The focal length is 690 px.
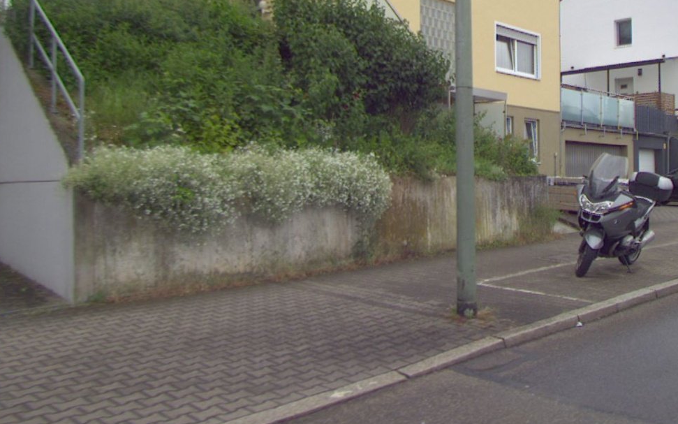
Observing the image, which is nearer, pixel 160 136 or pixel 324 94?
pixel 160 136

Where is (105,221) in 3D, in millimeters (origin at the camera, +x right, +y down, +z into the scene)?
(-2396, 84, 7546)

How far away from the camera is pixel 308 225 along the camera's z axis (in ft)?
30.6

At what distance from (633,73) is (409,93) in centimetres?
2545

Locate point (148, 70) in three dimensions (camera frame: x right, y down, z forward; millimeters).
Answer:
(-2548, -1854, 9612)

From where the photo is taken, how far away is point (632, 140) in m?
26.4

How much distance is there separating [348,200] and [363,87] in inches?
74.9

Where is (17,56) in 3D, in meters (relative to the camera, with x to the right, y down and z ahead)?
(-4.27, -2.02, 9.72)

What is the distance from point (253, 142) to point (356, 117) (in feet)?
6.17

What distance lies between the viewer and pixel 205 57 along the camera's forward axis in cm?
970

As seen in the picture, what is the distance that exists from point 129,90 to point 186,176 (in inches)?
69.4

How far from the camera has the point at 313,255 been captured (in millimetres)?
9337

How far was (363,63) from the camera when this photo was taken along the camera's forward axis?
1135 cm

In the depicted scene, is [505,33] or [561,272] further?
[505,33]

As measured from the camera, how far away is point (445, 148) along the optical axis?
1201 centimetres

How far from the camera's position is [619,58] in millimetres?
33443

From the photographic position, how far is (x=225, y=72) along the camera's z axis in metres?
10.1

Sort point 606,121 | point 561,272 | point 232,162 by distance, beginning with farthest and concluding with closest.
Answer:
point 606,121 > point 561,272 > point 232,162

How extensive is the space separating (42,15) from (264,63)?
116 inches

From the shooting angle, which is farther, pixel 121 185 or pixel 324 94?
pixel 324 94

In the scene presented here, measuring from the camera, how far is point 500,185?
12.2 meters

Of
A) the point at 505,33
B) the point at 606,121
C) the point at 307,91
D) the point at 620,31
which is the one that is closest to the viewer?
the point at 307,91

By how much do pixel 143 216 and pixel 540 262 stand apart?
538cm
